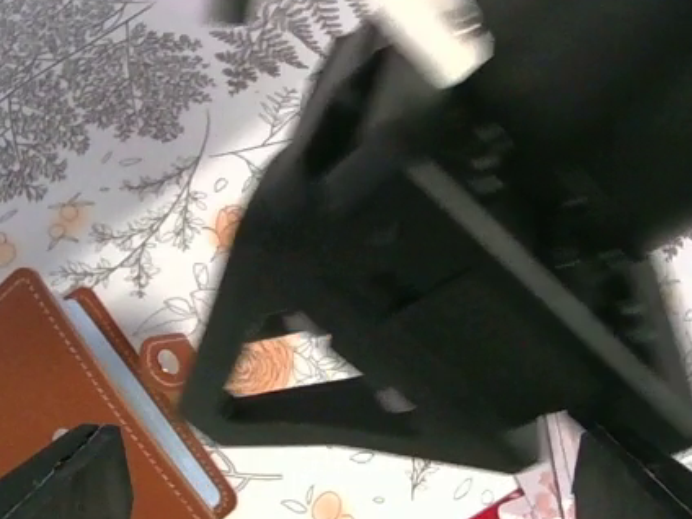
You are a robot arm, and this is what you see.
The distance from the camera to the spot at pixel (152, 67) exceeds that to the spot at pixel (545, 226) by 20.4 cm.
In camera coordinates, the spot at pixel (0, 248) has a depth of 27.5 cm.
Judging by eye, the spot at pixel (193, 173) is 30.3 cm from the camera.
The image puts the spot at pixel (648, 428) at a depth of 10.3 cm.
